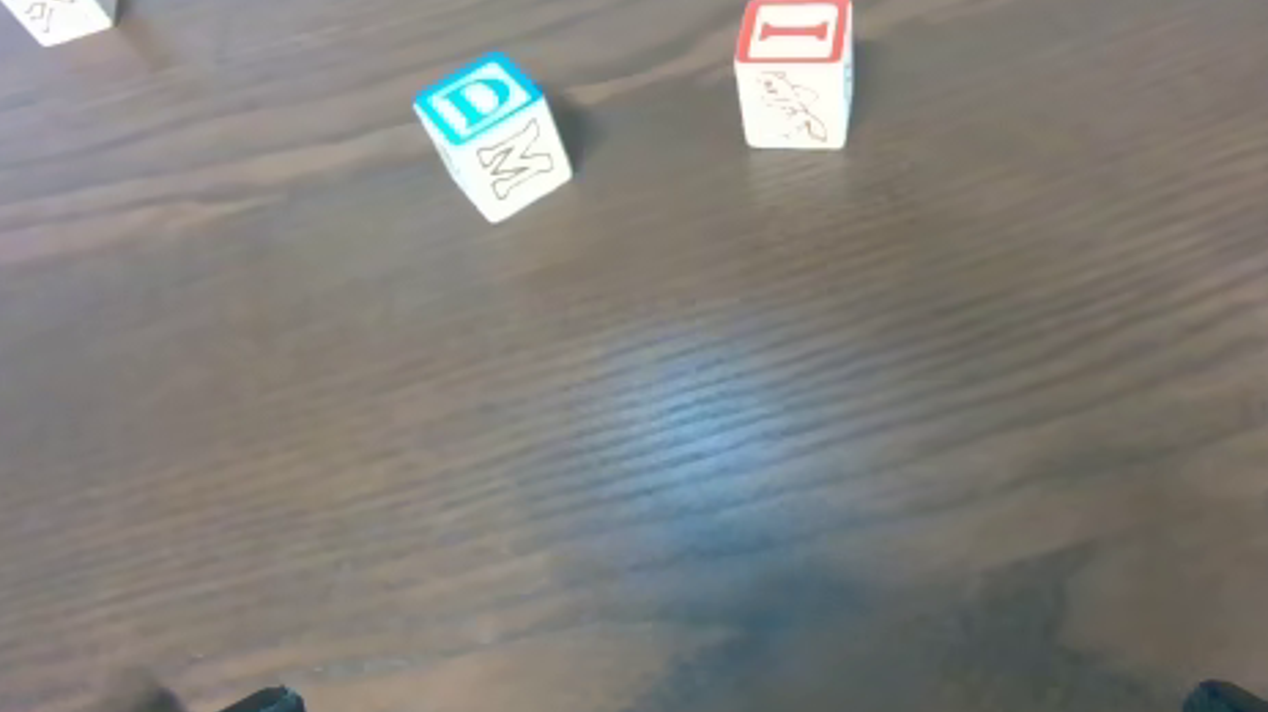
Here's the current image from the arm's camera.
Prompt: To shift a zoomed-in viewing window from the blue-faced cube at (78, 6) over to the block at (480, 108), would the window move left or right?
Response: right

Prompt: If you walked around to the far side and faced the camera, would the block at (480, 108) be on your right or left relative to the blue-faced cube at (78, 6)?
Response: left

